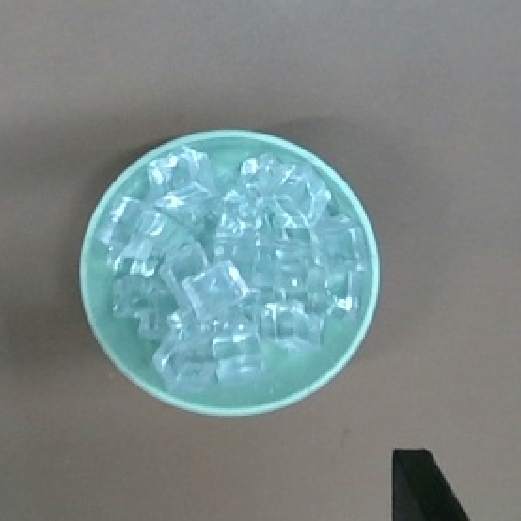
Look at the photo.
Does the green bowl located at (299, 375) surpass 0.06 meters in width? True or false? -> true
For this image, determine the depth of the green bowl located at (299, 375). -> about 0.344 meters
